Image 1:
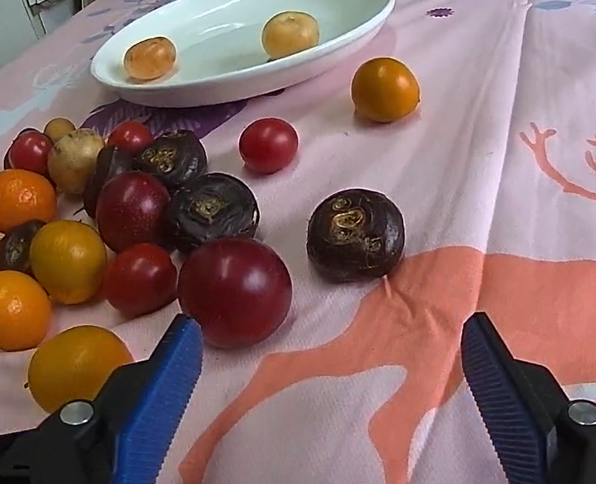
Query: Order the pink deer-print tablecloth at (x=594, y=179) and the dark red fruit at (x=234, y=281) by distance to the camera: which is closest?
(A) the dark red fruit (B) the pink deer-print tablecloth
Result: A
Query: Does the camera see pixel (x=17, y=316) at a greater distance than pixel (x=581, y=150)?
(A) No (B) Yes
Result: A
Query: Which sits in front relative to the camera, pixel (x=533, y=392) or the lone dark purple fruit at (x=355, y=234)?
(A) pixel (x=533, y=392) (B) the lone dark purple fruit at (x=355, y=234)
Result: A
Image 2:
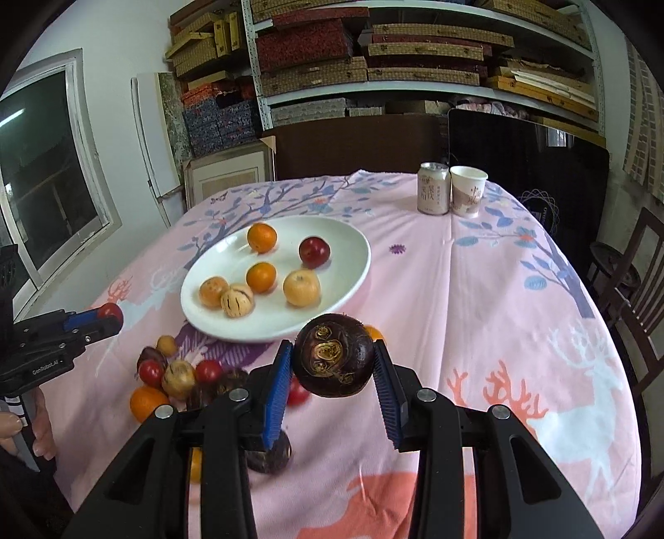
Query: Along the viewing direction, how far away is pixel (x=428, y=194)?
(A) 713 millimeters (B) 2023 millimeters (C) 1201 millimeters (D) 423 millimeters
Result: D
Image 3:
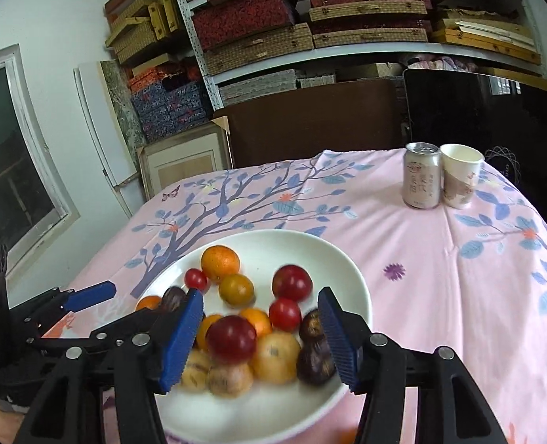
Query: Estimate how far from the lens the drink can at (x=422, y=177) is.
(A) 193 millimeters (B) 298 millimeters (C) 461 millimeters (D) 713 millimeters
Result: B
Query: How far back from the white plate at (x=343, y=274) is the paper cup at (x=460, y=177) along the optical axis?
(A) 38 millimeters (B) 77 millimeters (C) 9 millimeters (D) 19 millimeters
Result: A
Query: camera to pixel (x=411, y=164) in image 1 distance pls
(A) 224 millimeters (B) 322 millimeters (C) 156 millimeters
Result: A
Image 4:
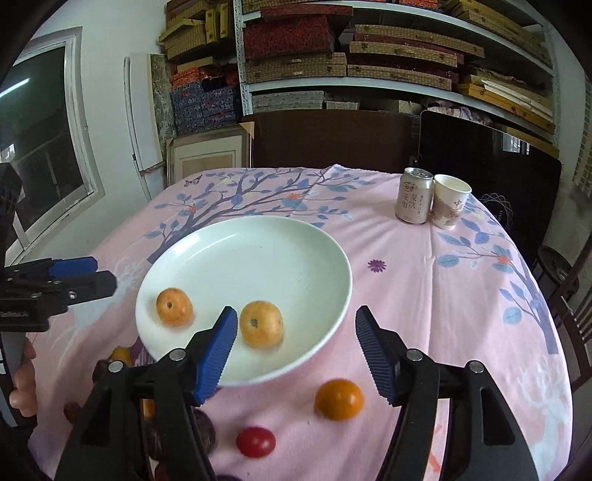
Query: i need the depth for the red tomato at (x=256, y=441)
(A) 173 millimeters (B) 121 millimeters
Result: B
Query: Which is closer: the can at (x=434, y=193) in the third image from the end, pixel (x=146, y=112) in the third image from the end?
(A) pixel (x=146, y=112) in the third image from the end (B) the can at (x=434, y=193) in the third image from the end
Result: B
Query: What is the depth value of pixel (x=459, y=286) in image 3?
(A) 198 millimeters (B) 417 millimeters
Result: A
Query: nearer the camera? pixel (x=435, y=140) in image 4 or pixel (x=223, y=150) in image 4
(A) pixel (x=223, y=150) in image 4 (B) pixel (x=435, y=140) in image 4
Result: B
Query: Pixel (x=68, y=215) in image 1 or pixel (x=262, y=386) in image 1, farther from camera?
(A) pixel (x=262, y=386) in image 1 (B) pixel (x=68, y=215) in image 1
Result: B
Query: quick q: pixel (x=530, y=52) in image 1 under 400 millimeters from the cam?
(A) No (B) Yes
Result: B
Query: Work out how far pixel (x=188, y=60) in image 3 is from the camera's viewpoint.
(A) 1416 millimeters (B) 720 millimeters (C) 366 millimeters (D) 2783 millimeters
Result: A
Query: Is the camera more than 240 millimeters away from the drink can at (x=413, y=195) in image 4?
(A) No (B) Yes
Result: B
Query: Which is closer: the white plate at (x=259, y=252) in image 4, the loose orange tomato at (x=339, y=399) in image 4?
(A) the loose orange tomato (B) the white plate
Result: A
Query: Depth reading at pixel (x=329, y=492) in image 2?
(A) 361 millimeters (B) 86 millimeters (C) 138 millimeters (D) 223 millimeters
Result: C
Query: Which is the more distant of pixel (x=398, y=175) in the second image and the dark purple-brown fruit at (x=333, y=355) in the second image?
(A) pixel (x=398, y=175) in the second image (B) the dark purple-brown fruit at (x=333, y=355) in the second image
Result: A
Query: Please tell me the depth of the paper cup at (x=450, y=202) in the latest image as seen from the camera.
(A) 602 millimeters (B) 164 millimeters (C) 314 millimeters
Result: C
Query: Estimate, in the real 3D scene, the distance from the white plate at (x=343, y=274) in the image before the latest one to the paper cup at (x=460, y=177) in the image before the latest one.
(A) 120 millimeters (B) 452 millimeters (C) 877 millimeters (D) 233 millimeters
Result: D
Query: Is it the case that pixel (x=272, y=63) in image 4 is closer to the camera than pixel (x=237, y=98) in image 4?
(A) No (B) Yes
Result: B
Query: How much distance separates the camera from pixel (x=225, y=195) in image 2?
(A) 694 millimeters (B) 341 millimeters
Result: A
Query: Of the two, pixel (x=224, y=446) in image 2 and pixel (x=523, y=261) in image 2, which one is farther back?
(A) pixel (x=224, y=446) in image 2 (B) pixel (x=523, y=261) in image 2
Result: B
